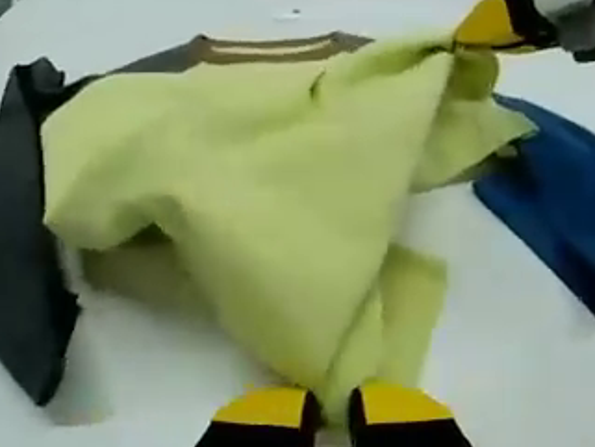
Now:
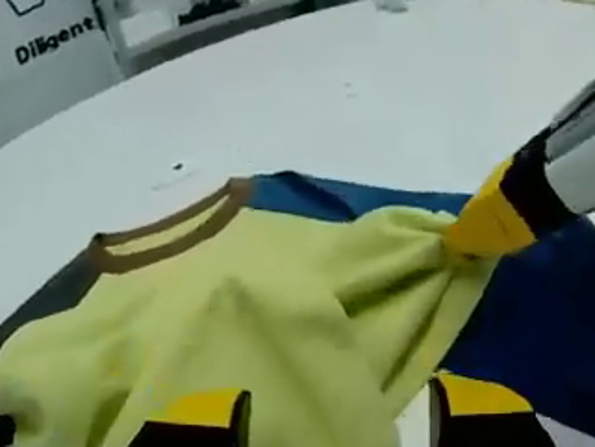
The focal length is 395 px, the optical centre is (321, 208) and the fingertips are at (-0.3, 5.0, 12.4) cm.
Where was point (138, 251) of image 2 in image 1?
[240, 53]
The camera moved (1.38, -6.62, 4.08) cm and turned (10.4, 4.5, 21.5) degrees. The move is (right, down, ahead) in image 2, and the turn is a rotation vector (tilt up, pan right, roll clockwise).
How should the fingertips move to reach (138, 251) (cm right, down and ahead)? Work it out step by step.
Same point in image 1: (240, 53)
Lens distortion: too large to triangulate
Depth by eye ≈ 27.0 cm
Right of the camera ≈ -13.7 cm
Down from the camera ≈ 3.2 cm
Offset = (right, down, depth) - fingertips = (-13.7, 3.2, 27.0) - (-0.3, 5.0, 12.4) = (-13.4, -1.8, 14.6) cm
Between the fingers? no
